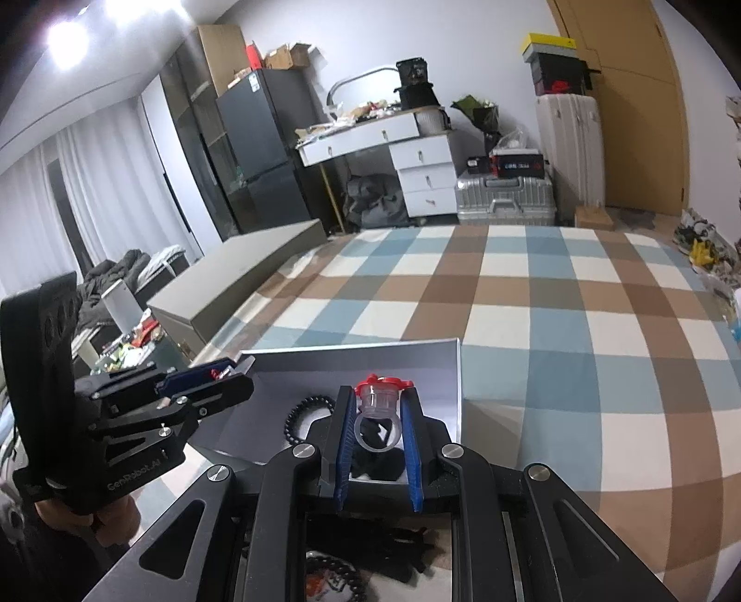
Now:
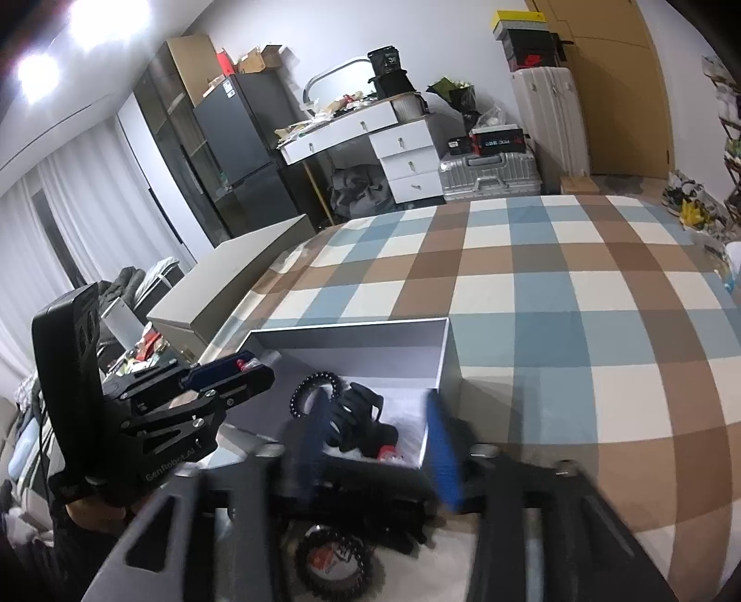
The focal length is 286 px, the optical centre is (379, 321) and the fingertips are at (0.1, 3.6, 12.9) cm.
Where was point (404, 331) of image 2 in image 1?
[413, 353]
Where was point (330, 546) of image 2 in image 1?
[323, 574]
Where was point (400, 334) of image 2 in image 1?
[409, 355]
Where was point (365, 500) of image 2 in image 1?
[364, 528]
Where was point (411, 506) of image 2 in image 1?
[410, 535]
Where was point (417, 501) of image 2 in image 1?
[416, 530]
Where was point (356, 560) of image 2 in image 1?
[351, 590]
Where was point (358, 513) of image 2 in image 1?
[356, 542]
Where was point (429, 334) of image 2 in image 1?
[439, 357]
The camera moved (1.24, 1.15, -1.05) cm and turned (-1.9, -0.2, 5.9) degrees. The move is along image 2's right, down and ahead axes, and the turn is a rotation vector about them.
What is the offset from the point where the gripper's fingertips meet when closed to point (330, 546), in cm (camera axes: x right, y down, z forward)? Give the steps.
Same point in image 1: (323, 574)
Lens distortion: too large to triangulate
Depth by eye: about 13.6 cm
Right of the camera: about -3.0 cm
Down from the camera: about 14.0 cm
From the fingertips = (right, down, depth) - fingertips = (-3.0, 14.0, 13.6) - (0.1, 3.6, 12.9) = (-3.1, 10.4, 0.7) cm
If I closed now, would that point be between the fingertips? no
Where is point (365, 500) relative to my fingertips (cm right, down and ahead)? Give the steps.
Same point in image 1: (364, 528)
Lens distortion: too large to triangulate
Depth by eye: about 15.2 cm
Right of the camera: about -0.8 cm
Down from the camera: about 11.0 cm
From the fingertips = (right, down, depth) - fingertips = (-0.8, 11.0, 15.2) - (0.1, 3.6, 12.9) = (-0.9, 7.4, 2.3) cm
If I closed now, would that point be between the fingertips? no
